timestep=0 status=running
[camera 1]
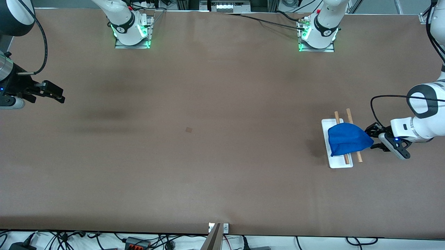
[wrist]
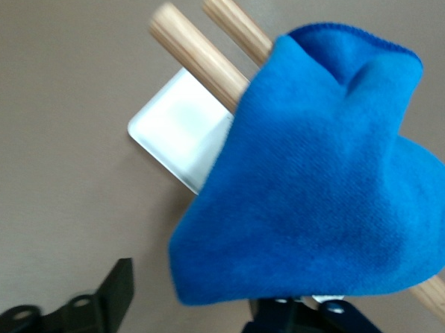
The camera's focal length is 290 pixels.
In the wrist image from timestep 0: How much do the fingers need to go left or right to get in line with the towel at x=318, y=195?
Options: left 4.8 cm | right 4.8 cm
right 4.8 cm
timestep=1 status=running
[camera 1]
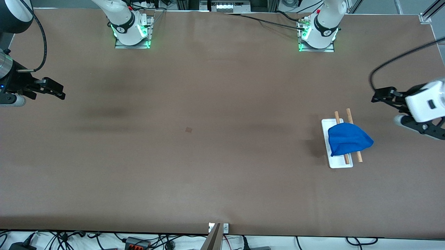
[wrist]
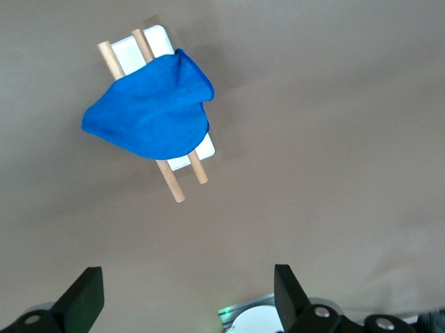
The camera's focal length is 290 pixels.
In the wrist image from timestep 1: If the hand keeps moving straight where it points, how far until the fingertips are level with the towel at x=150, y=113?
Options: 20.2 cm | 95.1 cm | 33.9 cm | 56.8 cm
20.2 cm
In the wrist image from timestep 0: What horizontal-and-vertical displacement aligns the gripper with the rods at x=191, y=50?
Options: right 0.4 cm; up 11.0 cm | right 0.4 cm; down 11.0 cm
right 0.4 cm; up 11.0 cm
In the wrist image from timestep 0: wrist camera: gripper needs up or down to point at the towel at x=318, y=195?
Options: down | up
up
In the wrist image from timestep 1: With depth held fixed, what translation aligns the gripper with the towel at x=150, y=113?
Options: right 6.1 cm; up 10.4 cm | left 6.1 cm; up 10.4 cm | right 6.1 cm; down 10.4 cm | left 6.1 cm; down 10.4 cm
left 6.1 cm; up 10.4 cm
